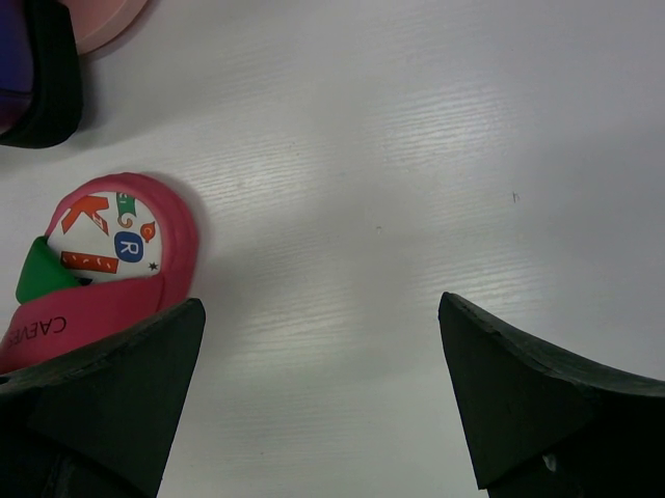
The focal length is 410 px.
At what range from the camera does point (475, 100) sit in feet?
0.86

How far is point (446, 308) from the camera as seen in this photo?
14.1 cm

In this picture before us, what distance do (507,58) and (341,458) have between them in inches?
12.05

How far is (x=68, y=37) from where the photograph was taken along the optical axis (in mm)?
251

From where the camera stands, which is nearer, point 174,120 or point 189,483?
point 174,120

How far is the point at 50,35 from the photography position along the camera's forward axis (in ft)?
0.78

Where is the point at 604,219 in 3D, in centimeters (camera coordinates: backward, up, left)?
(-26.5, 2.1, -17.6)

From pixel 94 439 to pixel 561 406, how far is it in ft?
0.29

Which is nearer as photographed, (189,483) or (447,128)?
(447,128)

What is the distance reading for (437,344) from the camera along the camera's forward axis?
0.29m

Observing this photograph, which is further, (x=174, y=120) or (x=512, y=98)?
(x=174, y=120)

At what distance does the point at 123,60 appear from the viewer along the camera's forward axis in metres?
0.29

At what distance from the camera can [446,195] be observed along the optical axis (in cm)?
27.5

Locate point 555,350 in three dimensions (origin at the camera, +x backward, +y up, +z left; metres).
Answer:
(-0.091, -0.022, -0.050)

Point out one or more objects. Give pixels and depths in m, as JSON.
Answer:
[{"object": "purple loafer", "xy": [36, 73], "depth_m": 0.233}]

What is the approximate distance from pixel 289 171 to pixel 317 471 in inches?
9.12

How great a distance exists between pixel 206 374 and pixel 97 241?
12.7 centimetres

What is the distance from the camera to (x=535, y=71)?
25.6cm
